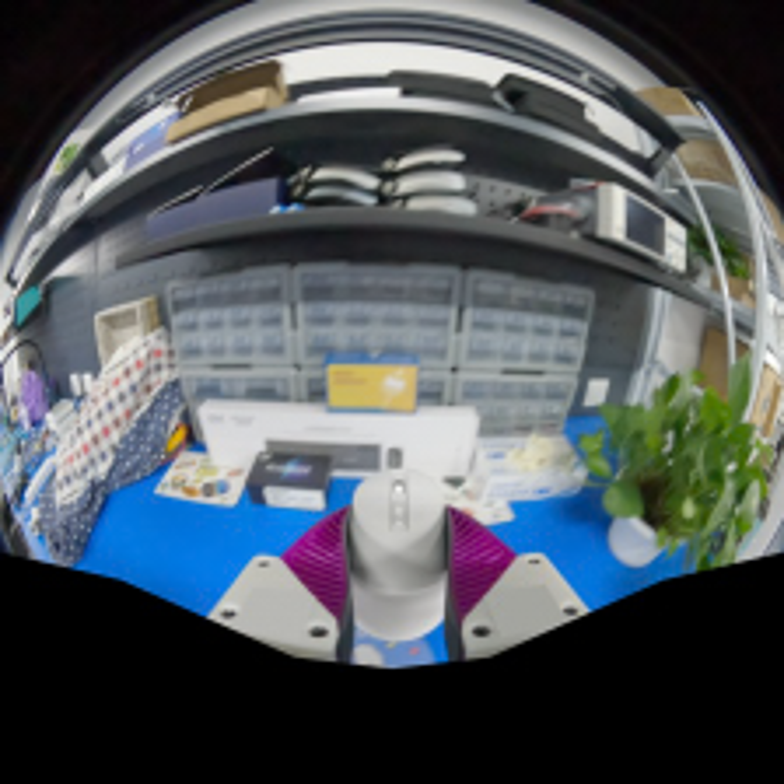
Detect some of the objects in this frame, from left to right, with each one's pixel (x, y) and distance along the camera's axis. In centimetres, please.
sticker sheet: [194, 477]; 51.8 cm
clear plastic drawer cabinet: [243, 316]; 50.5 cm
small black box: [274, 477]; 48.1 cm
clear plastic drawer cabinet: [337, 306]; 50.1 cm
yellow box: [379, 386]; 49.3 cm
white keyboard box: [439, 442]; 53.8 cm
clear plastic drawer cabinet: [509, 320]; 51.4 cm

